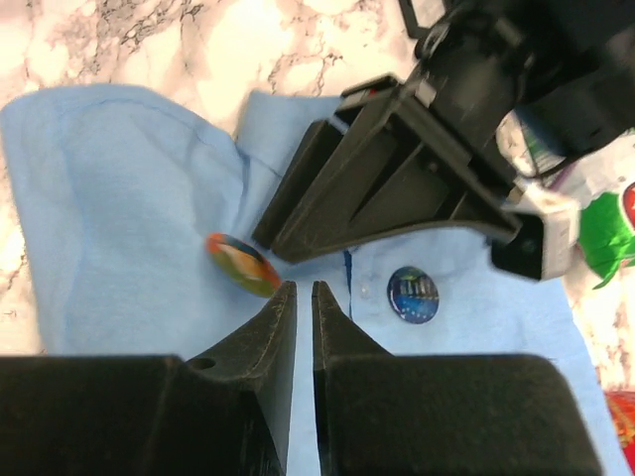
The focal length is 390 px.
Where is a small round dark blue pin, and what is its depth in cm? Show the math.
Location: (413, 293)
Endpoints: (392, 274), (434, 316)
Size in pixels = √((434 − 392)² + (316 − 274)²) = 59 px
Real size ≈ 4.6 cm
Distance = focal length × real size / size in pixels = 390 × 4.6 / 59 = 30.4 cm
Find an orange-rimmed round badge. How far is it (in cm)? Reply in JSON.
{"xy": [234, 257], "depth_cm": 21.9}
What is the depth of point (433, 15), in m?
0.40
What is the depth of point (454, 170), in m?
0.17
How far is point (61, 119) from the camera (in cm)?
22.5
